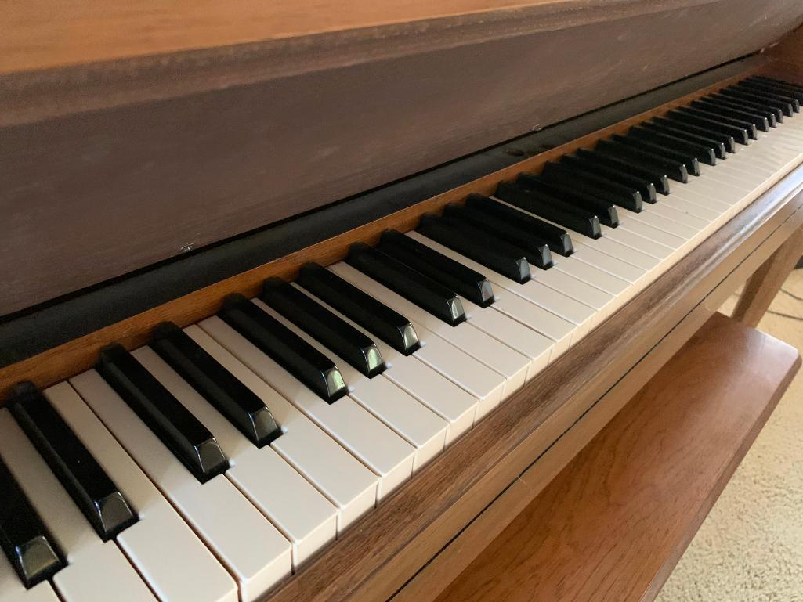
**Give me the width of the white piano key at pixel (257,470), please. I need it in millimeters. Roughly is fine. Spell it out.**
Twenty-four millimetres

